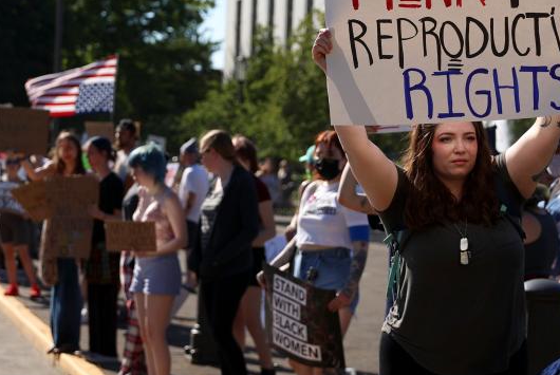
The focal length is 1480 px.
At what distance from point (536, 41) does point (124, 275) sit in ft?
19.3

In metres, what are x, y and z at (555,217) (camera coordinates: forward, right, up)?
(8.68, 1.61, -0.17)

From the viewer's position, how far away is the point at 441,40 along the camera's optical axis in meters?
4.80

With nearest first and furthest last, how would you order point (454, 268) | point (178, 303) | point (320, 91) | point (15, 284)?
point (454, 268), point (178, 303), point (15, 284), point (320, 91)

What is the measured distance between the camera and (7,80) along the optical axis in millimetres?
56775

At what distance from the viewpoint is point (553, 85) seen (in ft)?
15.5

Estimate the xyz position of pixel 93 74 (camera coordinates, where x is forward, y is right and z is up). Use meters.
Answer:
(20.10, -2.53, 1.53)

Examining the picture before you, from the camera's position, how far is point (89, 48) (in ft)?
207

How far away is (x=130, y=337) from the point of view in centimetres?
1035

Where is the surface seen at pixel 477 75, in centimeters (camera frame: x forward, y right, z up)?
(473, 63, 36)

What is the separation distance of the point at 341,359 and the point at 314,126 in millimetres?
41102

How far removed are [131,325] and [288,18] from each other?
67207 mm

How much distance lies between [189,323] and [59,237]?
3301 mm

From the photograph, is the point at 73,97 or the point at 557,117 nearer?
the point at 557,117

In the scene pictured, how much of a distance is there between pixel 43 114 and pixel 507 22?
10.8m

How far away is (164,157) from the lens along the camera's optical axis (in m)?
9.73

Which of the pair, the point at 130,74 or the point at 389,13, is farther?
the point at 130,74

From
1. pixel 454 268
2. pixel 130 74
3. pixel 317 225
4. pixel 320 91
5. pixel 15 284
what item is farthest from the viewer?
pixel 130 74

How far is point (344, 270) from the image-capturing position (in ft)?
28.6

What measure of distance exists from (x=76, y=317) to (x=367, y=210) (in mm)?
6038

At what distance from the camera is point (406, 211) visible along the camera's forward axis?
458 cm

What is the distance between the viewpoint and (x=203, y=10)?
70.1 m

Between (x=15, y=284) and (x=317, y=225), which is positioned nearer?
(x=317, y=225)
